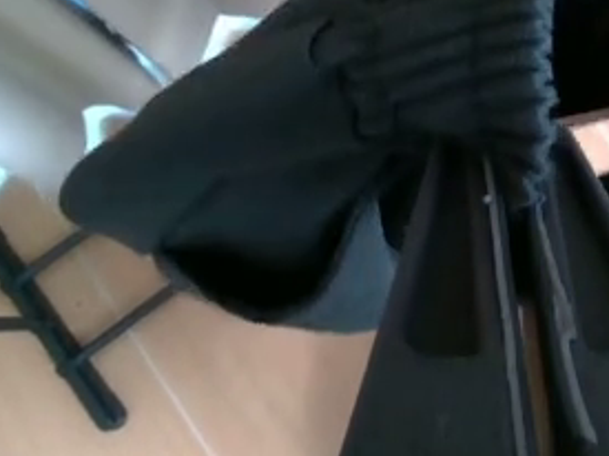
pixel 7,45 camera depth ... 0.99 meters.
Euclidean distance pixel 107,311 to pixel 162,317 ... 0.09 meters.
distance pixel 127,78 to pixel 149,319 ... 0.38 meters.
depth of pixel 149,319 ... 1.23 meters.
